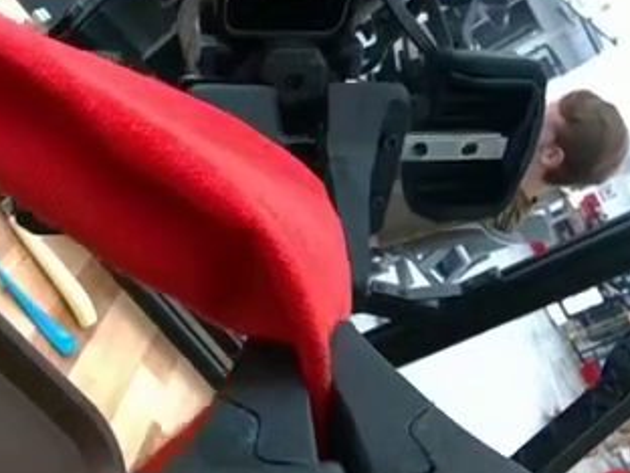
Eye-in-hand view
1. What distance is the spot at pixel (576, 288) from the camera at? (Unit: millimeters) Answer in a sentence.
From the viewpoint of this photo, the spot at pixel (576, 288) is 548 millimeters away.
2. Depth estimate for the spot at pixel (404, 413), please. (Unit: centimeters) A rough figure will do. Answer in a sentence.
The distance between the lens and the spot at pixel (404, 413) is 7 centimeters.
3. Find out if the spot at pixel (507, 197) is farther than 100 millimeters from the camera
Yes
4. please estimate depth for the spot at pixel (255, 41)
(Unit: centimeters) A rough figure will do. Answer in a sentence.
The spot at pixel (255, 41) is at a depth of 23 centimeters.
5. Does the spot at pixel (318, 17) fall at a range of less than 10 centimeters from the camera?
No
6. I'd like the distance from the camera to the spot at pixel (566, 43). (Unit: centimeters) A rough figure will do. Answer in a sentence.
The spot at pixel (566, 43) is at a depth of 435 centimeters.
